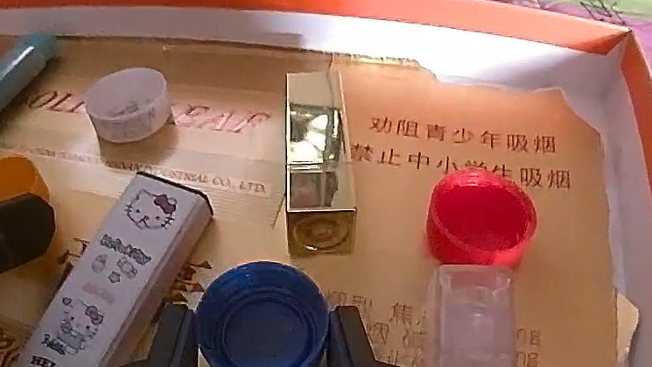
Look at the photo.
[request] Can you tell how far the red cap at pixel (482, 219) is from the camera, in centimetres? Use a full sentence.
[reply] The depth of the red cap at pixel (482, 219) is 14.3 centimetres.
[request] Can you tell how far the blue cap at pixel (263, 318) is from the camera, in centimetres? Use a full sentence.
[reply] The depth of the blue cap at pixel (263, 318) is 12.2 centimetres.
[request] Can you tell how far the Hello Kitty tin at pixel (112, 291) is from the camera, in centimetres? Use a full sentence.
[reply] The depth of the Hello Kitty tin at pixel (112, 291) is 13.4 centimetres.
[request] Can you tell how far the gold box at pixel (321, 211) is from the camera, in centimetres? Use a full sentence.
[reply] The depth of the gold box at pixel (321, 211) is 13.5 centimetres.
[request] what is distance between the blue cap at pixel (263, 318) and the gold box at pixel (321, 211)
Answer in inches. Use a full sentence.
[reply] The direct distance between the blue cap at pixel (263, 318) and the gold box at pixel (321, 211) works out to 1.2 inches.
